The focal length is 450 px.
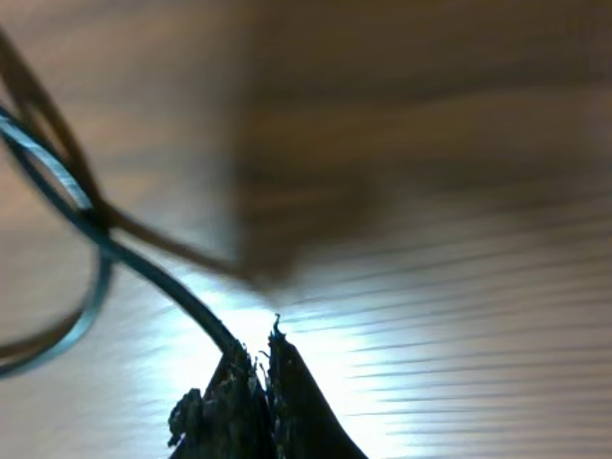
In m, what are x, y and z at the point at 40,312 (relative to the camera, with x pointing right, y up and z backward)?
(-0.078, -0.025, -0.124)

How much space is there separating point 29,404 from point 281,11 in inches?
5.37

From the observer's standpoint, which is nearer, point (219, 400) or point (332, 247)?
point (219, 400)

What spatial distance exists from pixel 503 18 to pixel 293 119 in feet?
0.169

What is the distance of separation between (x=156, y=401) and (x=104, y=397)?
0.054 feet

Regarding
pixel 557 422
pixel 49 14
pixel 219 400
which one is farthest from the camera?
pixel 557 422

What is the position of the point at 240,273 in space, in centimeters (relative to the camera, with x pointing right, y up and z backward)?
(-1.8, -1.2, -12.1)

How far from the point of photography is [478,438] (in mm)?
132

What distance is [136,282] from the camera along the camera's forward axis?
122 mm

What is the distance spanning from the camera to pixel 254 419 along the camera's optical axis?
0.070 meters

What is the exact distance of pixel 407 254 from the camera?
119mm

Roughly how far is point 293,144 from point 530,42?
58mm

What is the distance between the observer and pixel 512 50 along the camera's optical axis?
0.354 feet

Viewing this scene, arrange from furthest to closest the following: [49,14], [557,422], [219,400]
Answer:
[557,422]
[49,14]
[219,400]

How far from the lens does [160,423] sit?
5.21 inches

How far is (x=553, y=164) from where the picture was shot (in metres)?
0.114

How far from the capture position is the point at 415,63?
108mm

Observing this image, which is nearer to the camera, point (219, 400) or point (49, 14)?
point (219, 400)

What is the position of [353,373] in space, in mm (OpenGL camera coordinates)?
(13, -40, -127)

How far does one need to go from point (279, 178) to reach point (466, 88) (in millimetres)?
49

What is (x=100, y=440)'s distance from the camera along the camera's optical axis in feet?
0.441

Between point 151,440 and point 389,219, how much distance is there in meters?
0.097
